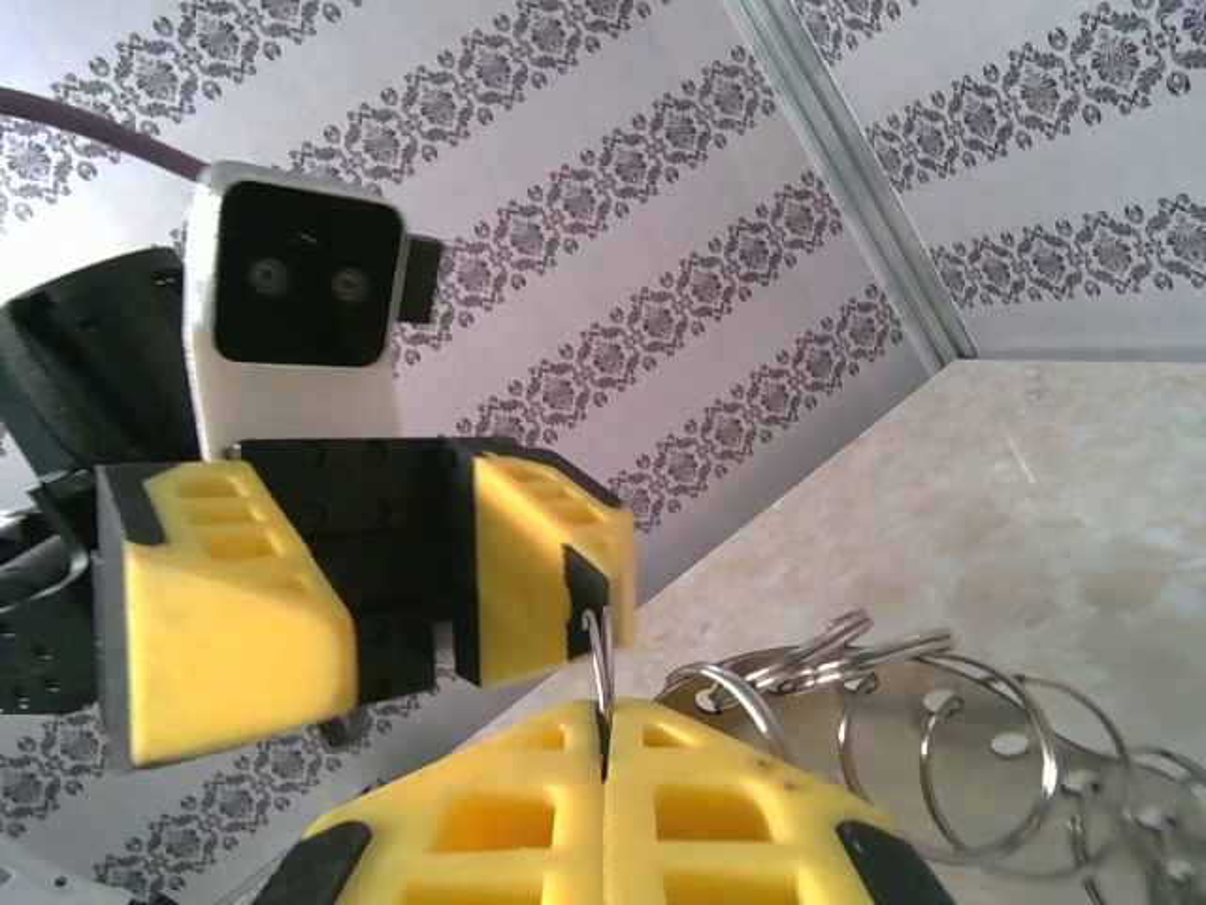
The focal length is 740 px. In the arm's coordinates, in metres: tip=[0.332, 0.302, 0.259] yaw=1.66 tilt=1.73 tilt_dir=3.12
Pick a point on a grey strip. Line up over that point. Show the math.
Grey strip: at (961, 745)
Where the gripper would land: below the picture
Offset right in the picture ≈ 0.056 m
Offset up in the picture ≈ 0.229 m
Picture right, in the arm's axes = (cos(yaw), sin(yaw)) = (cos(1.66), sin(1.66)) = (-0.089, 0.996)
Picture up, in the arm's axes = (-sin(yaw), cos(yaw)) = (-0.996, -0.089)
Move = offset right * picture right + offset up * picture up = 0.056 * (-0.089, 0.996) + 0.229 * (-0.996, -0.089) = (-0.233, 0.035) m
New position = tip + move = (0.332, 0.302) + (-0.233, 0.035) = (0.099, 0.337) m
Distance to move = sqrt((-0.233)^2 + 0.035^2) = 0.236 m
Lined up before moving (within 0.02 m)? 0.236 >= 0.02, so no
